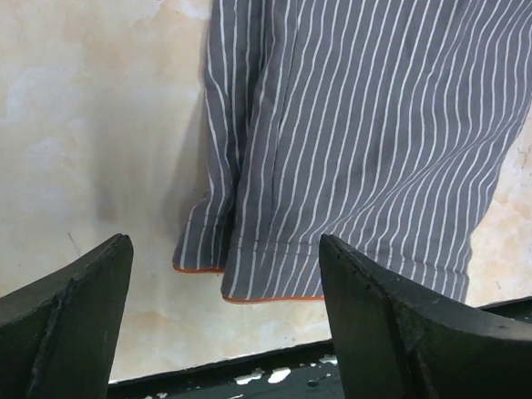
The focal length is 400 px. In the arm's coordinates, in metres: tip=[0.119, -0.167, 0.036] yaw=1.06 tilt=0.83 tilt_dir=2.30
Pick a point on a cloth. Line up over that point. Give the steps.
Cloth: at (372, 72)
Where the gripper would land: (206, 234)
Error right in the picture ~ 0.084 m
Error up in the picture ~ 0.076 m
Picture right, in the arm's axes = (cos(yaw), sin(yaw)) = (cos(1.06), sin(1.06)) = (0.489, 0.872)
Picture up, in the arm's axes = (-sin(yaw), cos(yaw)) = (-0.872, 0.489)
Move = error right * picture right + error up * picture up = 0.084 * (0.489, 0.872) + 0.076 * (-0.872, 0.489) = (-0.025, 0.110) m
New position = tip + move = (0.119, -0.167) + (-0.025, 0.110) = (0.094, -0.057) m
Distance to move = sqrt((-0.025)**2 + 0.110**2) = 0.113 m
Already lined up (within 0.02 m)? 0.113 >= 0.02, so no
